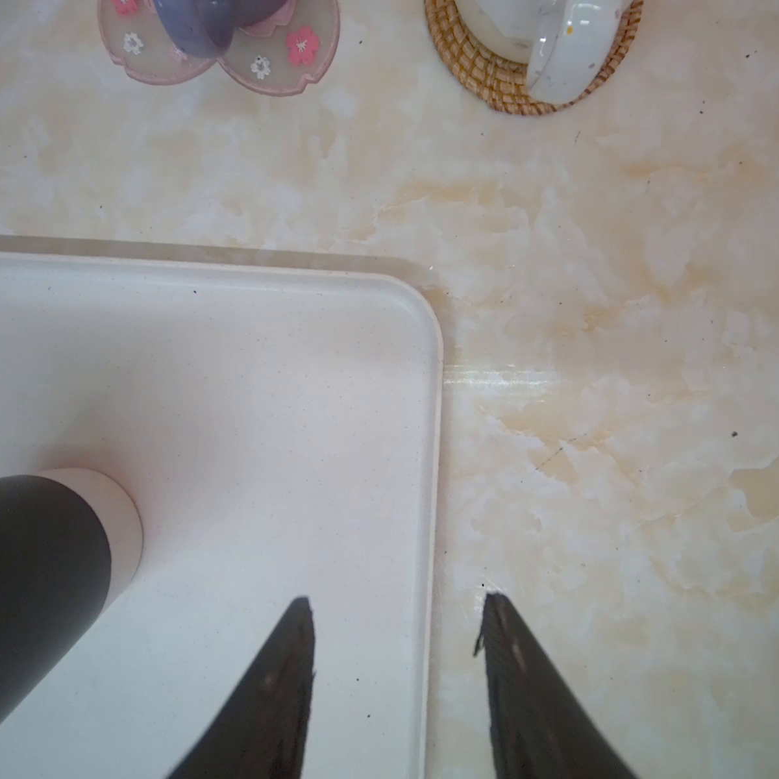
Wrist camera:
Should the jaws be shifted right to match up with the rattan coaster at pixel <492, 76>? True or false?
True
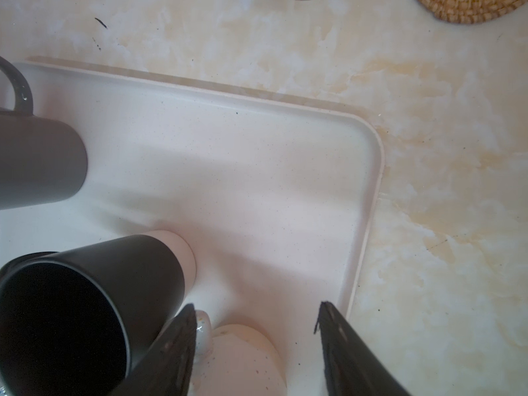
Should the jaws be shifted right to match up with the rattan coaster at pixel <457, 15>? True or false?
True
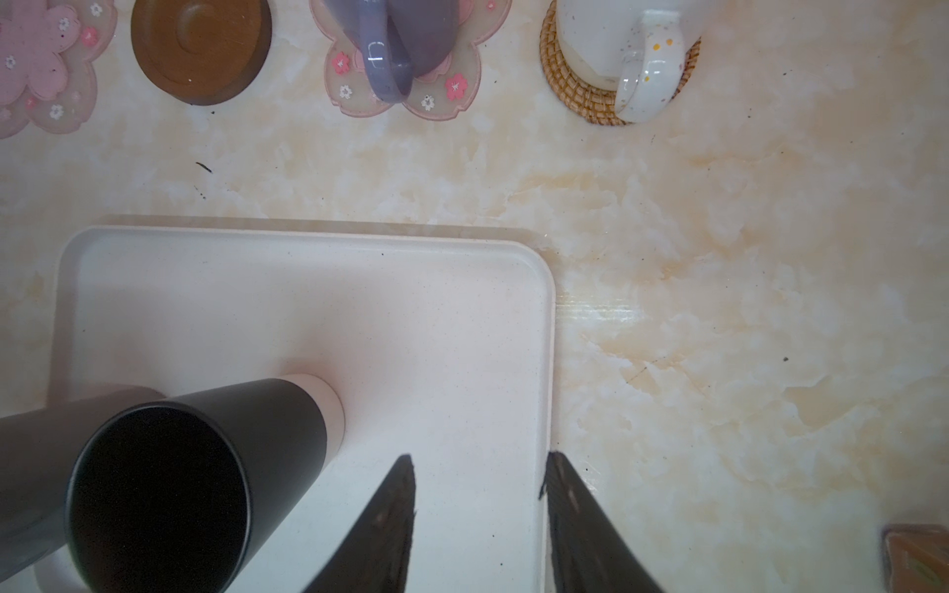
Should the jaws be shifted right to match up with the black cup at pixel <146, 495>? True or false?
False
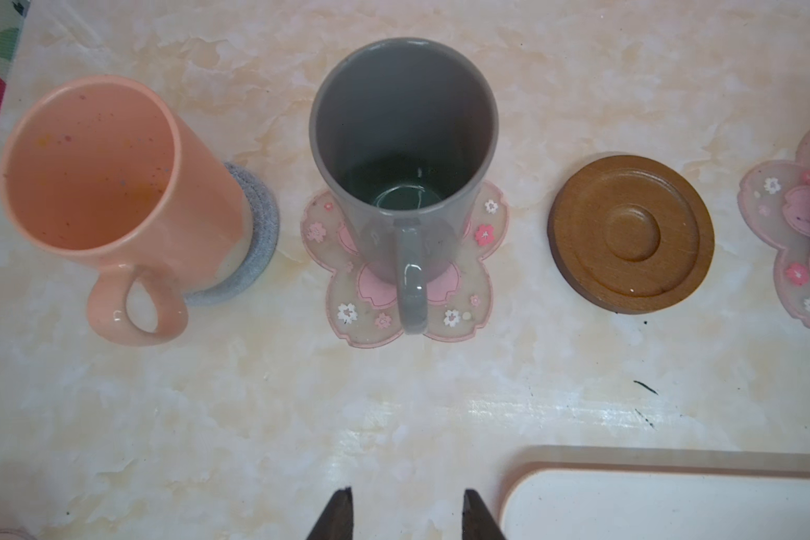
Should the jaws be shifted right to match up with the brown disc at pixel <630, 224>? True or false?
True
